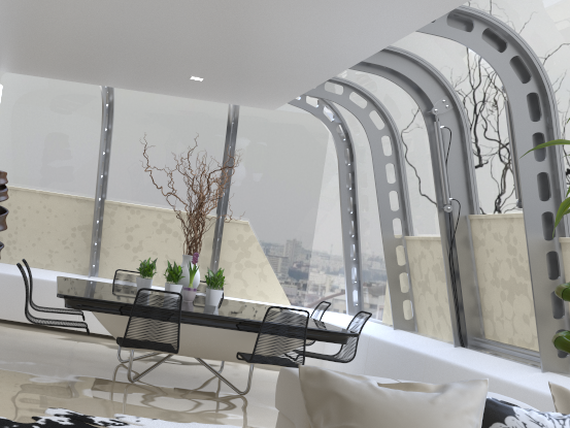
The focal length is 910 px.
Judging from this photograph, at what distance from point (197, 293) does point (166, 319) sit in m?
3.30

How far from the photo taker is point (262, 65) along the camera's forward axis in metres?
7.91

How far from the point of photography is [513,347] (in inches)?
300

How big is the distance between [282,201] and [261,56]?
163 inches

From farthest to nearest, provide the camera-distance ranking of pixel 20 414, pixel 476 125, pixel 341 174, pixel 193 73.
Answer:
1. pixel 341 174
2. pixel 193 73
3. pixel 476 125
4. pixel 20 414

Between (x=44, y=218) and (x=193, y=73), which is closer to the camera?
(x=193, y=73)

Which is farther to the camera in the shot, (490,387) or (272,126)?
(272,126)

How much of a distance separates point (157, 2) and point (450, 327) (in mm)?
4453

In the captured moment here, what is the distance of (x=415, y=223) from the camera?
9.68m

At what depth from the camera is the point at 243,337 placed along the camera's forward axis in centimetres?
771

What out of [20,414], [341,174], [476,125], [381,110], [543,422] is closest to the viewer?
[543,422]

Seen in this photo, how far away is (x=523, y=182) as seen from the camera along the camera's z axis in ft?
22.4

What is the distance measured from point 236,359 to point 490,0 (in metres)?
3.68

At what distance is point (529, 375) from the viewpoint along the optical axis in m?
6.82

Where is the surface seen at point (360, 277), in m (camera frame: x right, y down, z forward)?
(0.96, 0.81, 11.64)

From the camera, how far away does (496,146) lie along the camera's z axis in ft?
25.5

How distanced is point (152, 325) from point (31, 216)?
537cm

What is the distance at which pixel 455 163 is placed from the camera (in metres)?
8.28

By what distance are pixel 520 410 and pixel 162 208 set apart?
8.97 metres

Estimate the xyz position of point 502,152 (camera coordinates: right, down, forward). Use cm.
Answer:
(180, -51, 768)

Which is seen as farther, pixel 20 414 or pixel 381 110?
pixel 381 110

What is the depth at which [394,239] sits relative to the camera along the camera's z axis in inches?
388

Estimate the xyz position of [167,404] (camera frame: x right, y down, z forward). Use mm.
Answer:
(-933, 1513, 7174)
